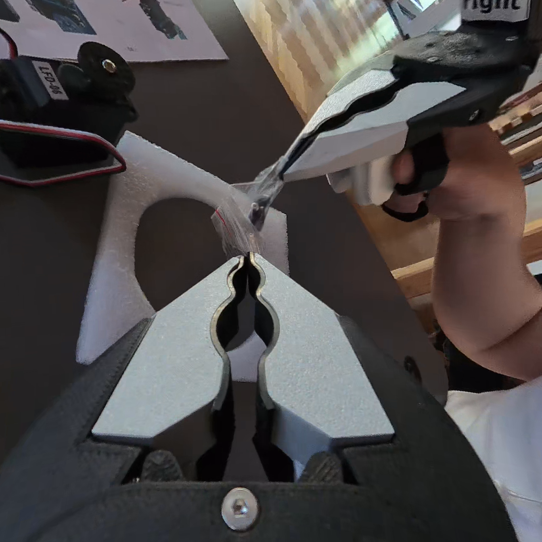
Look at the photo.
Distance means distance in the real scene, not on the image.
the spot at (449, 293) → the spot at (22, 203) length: 35.4 cm
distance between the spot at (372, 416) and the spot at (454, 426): 1.6 cm
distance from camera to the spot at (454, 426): 6.7 cm
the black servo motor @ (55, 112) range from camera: 11.6 cm
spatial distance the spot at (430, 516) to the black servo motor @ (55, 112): 15.8 cm
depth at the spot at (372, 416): 6.8 cm
